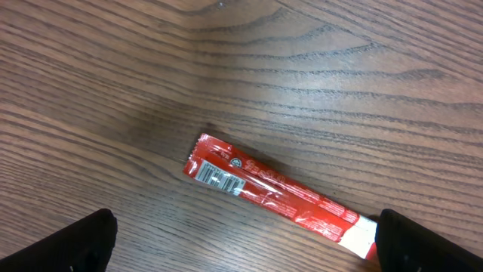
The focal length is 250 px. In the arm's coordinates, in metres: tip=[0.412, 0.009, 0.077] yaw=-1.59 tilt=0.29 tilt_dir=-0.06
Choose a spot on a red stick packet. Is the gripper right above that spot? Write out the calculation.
Red stick packet: at (208, 167)
Spot straight below the gripper: (239, 168)
Offset right in the image ≈ -0.021 m
Offset up in the image ≈ 0.001 m
Image right, in the arm's axes = (cos(yaw), sin(yaw)) = (cos(-1.59), sin(-1.59)) = (-0.019, -1.000)
Image up, in the arm's axes = (-sin(yaw), cos(yaw)) = (1.000, -0.019)
Move = offset right * image right + offset up * image up = -0.021 * (-0.019, -1.000) + 0.001 * (1.000, -0.019) = (0.001, 0.021) m
Goal = tip + move = (0.412, 0.009) + (0.001, 0.021) = (0.413, 0.030) m
Distance to move = sqrt(0.001^2 + 0.021^2) = 0.021 m
Lined up (within 0.02 m)? 0.021 >= 0.02, so no
